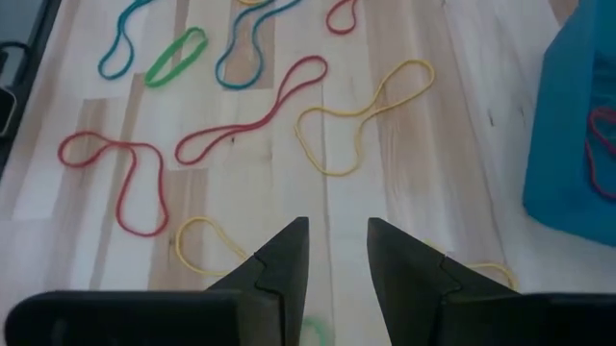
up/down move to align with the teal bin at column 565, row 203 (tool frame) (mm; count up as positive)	-26
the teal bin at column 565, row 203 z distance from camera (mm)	187
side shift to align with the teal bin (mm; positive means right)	+144
